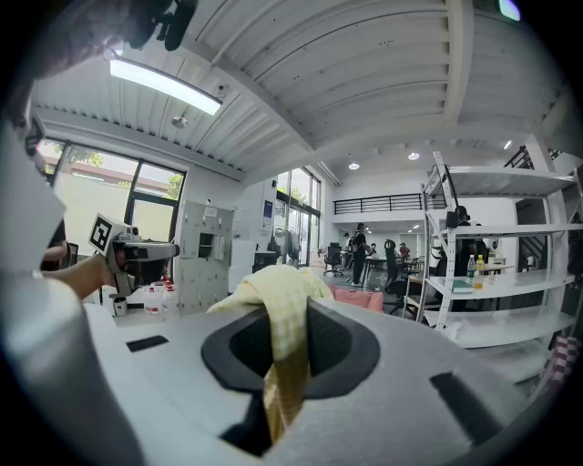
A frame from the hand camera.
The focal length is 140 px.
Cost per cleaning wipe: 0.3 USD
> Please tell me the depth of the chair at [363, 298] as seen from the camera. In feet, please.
~4.1 ft
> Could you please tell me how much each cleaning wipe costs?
0.3 USD
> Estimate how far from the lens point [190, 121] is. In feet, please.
~4.6 ft
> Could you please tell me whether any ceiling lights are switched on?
Yes, they are.
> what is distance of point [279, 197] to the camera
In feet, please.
~15.7 ft
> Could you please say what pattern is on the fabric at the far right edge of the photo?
It has a red and white checked pattern.
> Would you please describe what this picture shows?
A gripper holds a yellow cloth in a bright, white-walled workspace with open shelves, large windows and a few people in the background.
